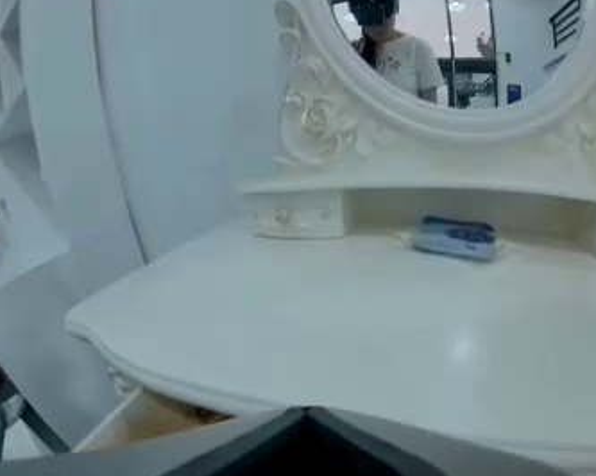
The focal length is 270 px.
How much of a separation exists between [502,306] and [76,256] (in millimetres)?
1012

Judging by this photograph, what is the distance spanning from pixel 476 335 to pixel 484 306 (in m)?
0.045

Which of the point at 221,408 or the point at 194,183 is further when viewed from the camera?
the point at 194,183

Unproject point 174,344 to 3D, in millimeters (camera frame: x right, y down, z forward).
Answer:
(-114, 95, 224)

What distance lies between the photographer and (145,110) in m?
0.702

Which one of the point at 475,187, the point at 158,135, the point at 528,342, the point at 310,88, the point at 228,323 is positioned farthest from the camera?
the point at 158,135

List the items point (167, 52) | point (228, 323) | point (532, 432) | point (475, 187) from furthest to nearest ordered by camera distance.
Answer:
point (167, 52)
point (475, 187)
point (228, 323)
point (532, 432)

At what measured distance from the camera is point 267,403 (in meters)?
0.157

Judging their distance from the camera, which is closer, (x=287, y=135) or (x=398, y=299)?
(x=398, y=299)

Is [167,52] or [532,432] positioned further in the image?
[167,52]

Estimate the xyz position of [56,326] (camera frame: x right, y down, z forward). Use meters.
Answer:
(-0.734, 0.244, 0.631)

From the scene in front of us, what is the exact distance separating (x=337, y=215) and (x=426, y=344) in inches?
10.02

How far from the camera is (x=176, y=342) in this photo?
22.6cm

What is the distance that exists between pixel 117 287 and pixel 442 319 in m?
0.426

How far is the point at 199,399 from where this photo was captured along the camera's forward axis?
6.83 inches

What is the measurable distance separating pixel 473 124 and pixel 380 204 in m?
0.203

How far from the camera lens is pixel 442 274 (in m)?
0.281

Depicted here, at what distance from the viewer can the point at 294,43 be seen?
1.455 feet

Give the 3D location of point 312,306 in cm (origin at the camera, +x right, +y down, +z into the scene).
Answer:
(1.4, 6.7, 25.6)

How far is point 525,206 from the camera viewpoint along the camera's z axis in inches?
13.90

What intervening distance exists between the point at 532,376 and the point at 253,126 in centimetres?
62.2

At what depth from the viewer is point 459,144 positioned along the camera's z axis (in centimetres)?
39.0

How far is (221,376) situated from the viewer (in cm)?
18.3
